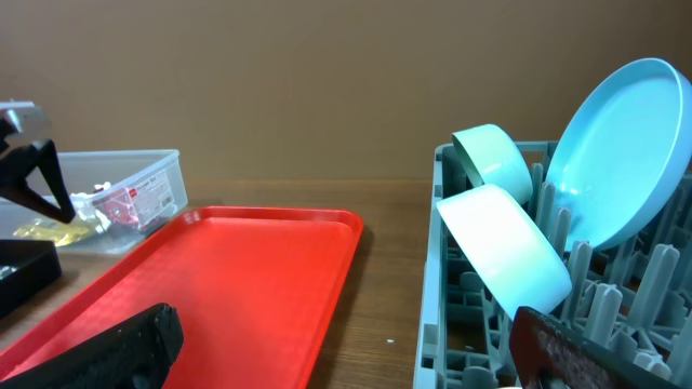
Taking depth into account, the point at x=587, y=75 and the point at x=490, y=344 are 43 centimetres apart.
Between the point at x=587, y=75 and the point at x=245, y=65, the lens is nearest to the point at x=587, y=75.
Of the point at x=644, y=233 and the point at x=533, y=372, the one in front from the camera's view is the point at x=533, y=372.
